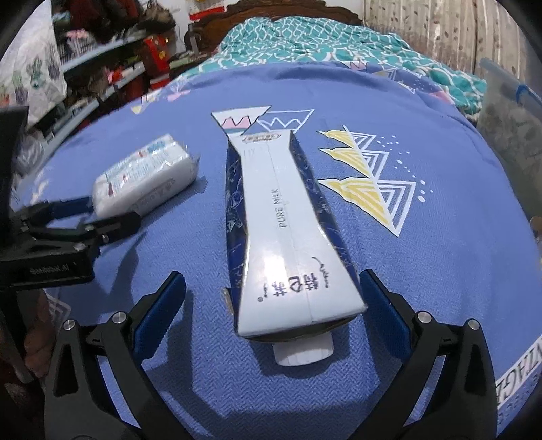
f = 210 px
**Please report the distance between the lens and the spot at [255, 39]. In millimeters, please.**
1200 millimeters from the camera.

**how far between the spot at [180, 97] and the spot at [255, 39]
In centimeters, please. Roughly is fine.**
They're about 142 centimeters apart.

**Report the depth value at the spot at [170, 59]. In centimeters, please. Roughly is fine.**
The camera is 142 centimeters from the spot at [170, 59].

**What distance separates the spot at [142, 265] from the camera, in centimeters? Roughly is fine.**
13 centimeters.

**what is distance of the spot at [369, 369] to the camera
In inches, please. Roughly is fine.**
3 inches or so.

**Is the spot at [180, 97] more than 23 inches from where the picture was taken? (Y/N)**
N

